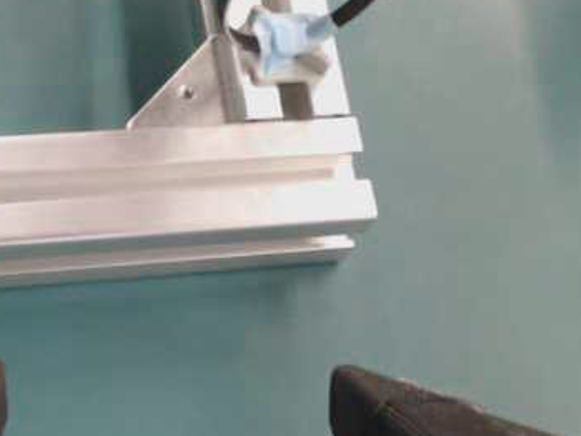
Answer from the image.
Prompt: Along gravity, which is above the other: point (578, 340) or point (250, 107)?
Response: point (250, 107)

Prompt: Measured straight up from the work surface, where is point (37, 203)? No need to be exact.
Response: ~28 mm

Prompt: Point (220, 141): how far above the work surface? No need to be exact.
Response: ~29 mm

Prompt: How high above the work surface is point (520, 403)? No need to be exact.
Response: ~0 mm

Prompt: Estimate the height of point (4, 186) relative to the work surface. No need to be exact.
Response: ~24 mm

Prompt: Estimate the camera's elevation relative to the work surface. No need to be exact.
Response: ~265 mm

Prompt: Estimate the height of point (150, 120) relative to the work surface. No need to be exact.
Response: ~22 mm

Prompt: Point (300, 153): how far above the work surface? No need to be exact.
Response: ~29 mm

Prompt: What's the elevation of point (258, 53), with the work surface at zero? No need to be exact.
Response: ~34 mm

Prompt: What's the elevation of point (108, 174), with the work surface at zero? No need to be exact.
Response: ~27 mm

